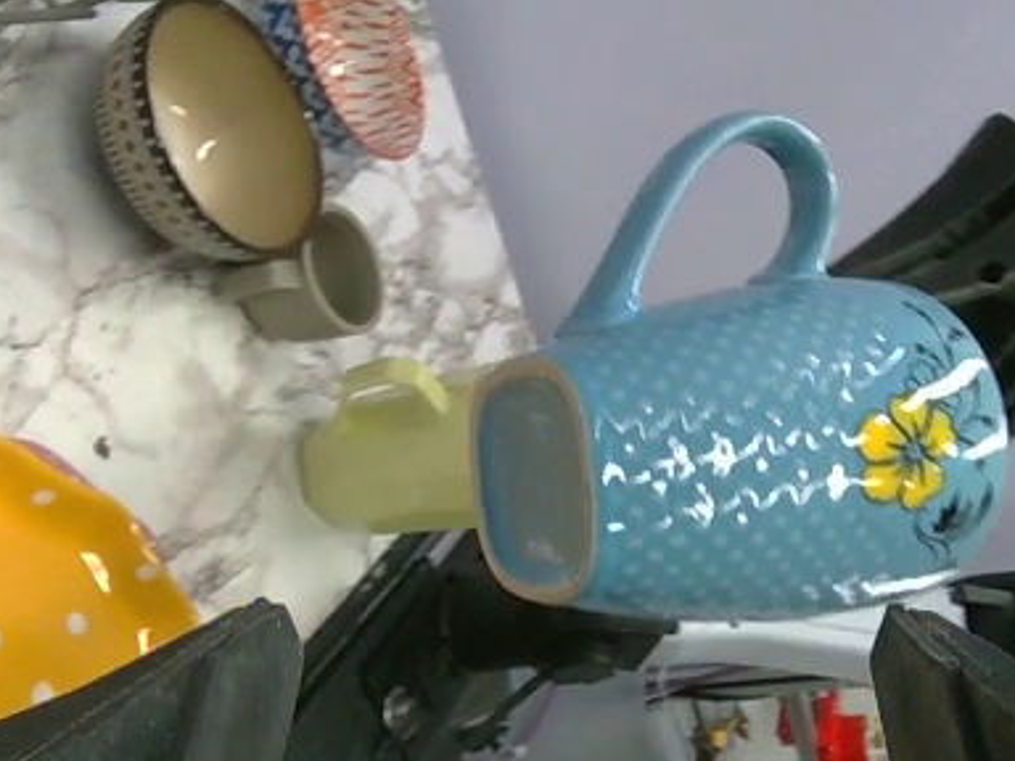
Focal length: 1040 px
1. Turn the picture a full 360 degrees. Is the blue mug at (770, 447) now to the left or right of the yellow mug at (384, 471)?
Right.
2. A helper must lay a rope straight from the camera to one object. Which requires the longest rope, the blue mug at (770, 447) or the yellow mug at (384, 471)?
The yellow mug.
